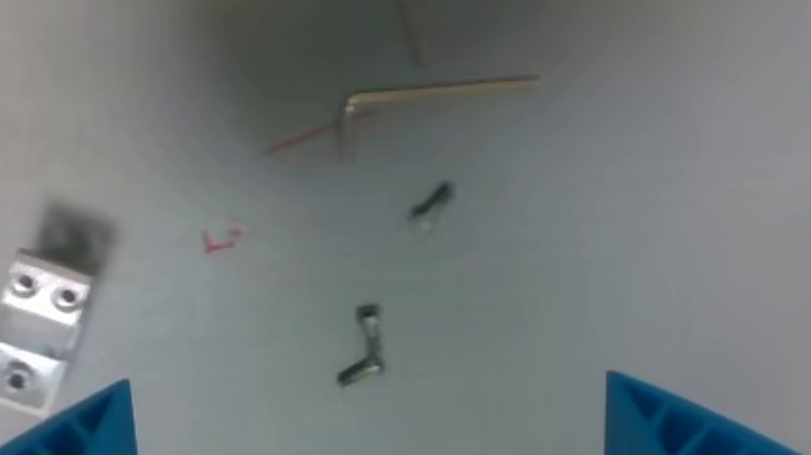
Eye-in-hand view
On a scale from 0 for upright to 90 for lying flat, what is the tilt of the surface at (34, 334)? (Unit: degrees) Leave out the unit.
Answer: 76
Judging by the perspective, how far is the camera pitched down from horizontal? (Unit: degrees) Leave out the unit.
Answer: 70
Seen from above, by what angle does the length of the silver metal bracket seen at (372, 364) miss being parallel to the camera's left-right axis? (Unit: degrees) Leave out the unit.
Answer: 74
